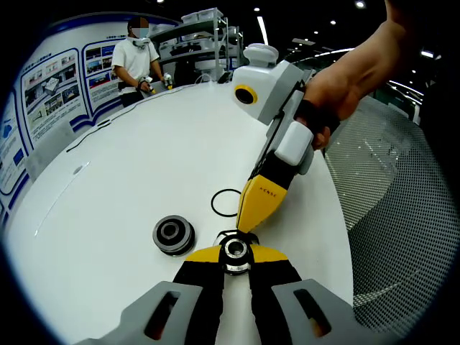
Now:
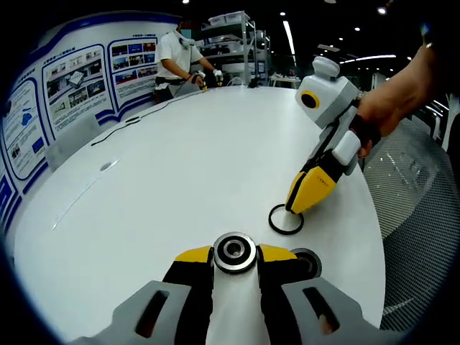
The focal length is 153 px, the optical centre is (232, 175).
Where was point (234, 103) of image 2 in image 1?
[199, 100]
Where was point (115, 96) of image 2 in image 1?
[89, 101]
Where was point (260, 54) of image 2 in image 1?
[232, 50]
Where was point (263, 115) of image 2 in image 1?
[224, 108]
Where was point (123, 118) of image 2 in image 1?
[97, 122]
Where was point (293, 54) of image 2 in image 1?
hidden
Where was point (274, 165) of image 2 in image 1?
[225, 154]
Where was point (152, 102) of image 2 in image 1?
[123, 104]
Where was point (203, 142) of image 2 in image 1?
[162, 139]
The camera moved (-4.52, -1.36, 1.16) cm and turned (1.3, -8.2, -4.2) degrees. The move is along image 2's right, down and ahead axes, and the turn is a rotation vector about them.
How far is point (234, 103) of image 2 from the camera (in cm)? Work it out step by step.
Match in image 1: (199, 100)
Lens distortion: too large to triangulate
Depth by eye ≈ 66.3 cm
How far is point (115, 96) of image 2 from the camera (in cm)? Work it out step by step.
Match in image 1: (89, 101)
Lens distortion: too large to triangulate
Depth by eye ≈ 140.1 cm
